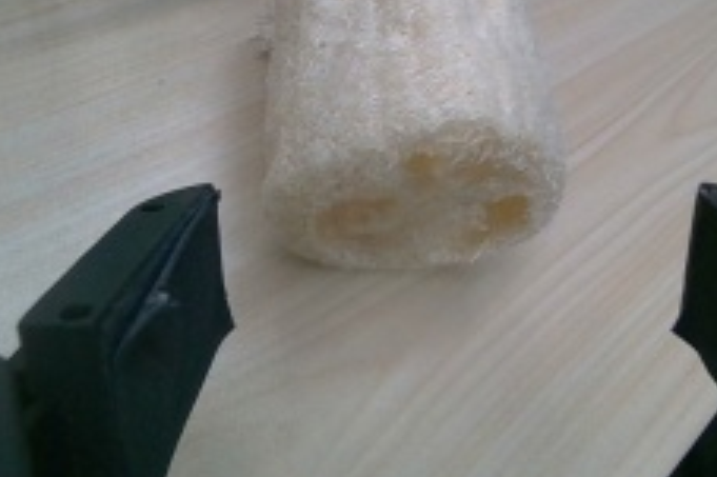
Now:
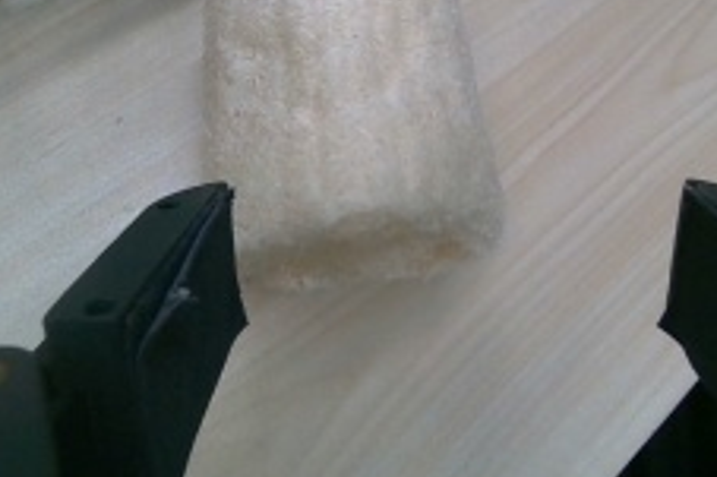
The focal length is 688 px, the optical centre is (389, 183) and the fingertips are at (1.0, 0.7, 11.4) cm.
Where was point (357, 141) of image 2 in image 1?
[456, 62]
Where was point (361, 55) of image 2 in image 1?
out of view
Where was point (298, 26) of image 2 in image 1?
out of view
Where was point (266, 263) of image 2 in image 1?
[340, 192]
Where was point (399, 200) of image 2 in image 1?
[498, 117]
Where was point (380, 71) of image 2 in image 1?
[470, 14]
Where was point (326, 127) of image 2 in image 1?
[426, 48]
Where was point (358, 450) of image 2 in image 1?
[389, 446]
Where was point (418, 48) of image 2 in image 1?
[498, 8]
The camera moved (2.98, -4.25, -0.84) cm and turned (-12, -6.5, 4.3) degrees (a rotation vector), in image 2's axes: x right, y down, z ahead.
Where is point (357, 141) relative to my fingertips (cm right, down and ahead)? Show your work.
Match in image 1: (456, 62)
Lens distortion: small
With the camera's turn undone = (456, 62) rotated by (12, 6.5, -4.3) degrees = (527, -107)
Disparity in y = -107 - 141 = -248 px
Pixels from centre = -107 - 183 = -290 px
Depth = (focal length * move down - pixels from centre * move ahead) / disparity = (688 * (-4.25) - (-290) * (-0.84)) / (-248) = (-2924 - 243.6) / (-248) = -3167.6 / (-248) = 12.8 cm
Right of the camera = (x - centre x) * depth / focal length = (357 - 389) * 12.8 / 688 = -0.6 cm
Down from the camera = (y - centre y) * depth / focal length = (141 - 183) * 12.8 / 688 = -0.8 cm
From the fingertips = (right, down, depth) - fingertips = (-0.6, -0.8, 12.8) - (1.0, 0.7, 11.4) = (-1.6, -1.5, 1.4) cm
Between the fingers? no
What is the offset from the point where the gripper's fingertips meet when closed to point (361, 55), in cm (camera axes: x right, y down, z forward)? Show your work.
Match in image 1: out of view, so can't triangulate
Estimated depth ~ 13.5 cm
Right of the camera = (x - centre x) * depth / focal length = (361 - 389) * 13.5 / 688 = -0.5 cm
Down from the camera = (y - centre y) * depth / focal length = (55 - 183) * 13.5 / 688 = -2.5 cm
From the fingertips = (right, down, depth) - fingertips = (-0.5, -2.5, 13.5) - (1.0, 0.7, 11.4) = (-1.5, -3.2, 2.1) cm
Between the fingers? no
